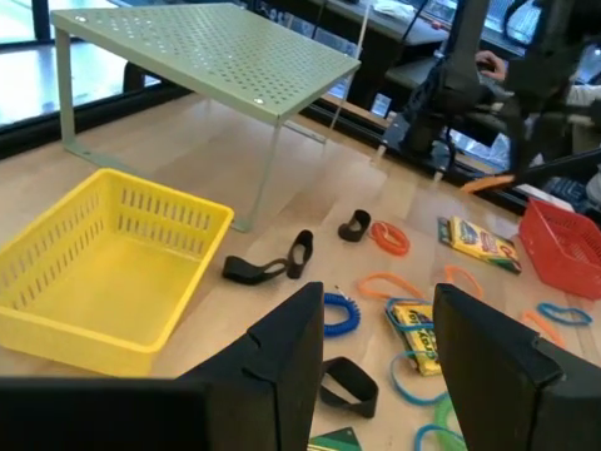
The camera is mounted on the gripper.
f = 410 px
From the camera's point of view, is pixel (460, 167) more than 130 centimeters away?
No.

